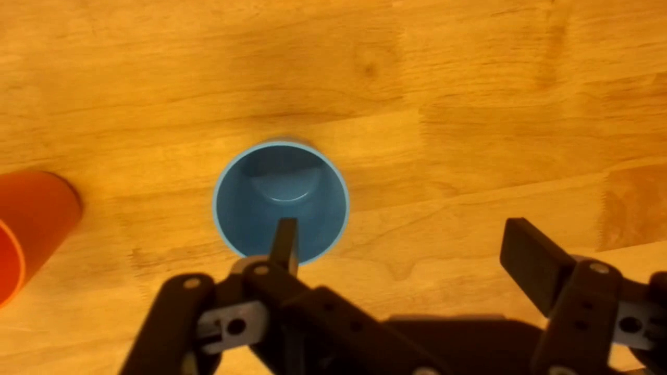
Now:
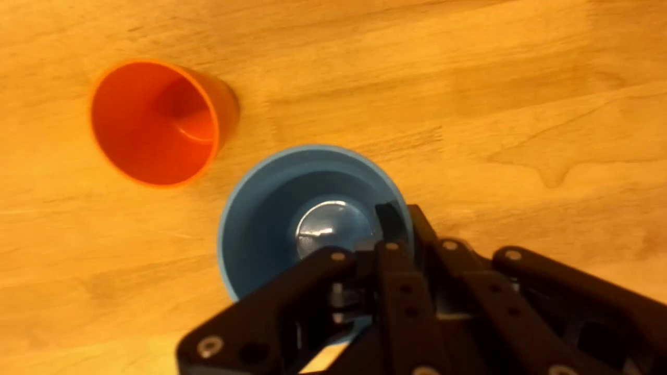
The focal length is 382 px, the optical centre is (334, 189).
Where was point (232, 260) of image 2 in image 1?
moved
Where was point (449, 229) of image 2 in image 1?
hidden
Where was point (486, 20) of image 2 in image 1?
[332, 133]
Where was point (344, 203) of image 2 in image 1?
hidden
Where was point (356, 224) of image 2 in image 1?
hidden
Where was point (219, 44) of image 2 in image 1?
[56, 141]
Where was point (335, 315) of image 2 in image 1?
on the gripper
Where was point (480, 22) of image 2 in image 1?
[326, 134]
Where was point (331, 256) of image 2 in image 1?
on the gripper
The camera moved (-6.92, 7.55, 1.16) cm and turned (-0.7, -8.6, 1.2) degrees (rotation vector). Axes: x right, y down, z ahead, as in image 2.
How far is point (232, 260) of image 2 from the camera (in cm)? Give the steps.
Match in image 1: it moved, so can't triangulate
Depth by eye ≈ 16.5 cm
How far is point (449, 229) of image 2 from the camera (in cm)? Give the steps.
Match in image 1: hidden, so can't triangulate
Depth by eye ≈ 32.9 cm
